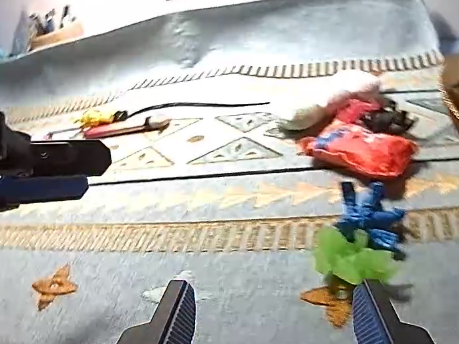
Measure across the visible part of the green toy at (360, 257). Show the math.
Physical span ≈ 4.6 cm
Edge pixels: (314, 252), (394, 261)
Span in the image = √((394 − 314)² + (261 − 252)²) = 81 px
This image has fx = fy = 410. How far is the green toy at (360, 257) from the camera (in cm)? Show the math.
Distance = focal length × physical span / span in the image = 410 × 4.6 / 81 = 23.3 cm
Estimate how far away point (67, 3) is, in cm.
57.7
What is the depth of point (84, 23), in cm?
59.1
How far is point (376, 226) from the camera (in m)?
0.249
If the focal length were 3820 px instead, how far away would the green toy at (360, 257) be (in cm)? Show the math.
Distance = focal length × physical span / span in the image = 3820 × 4.6 / 81 = 216.9 cm
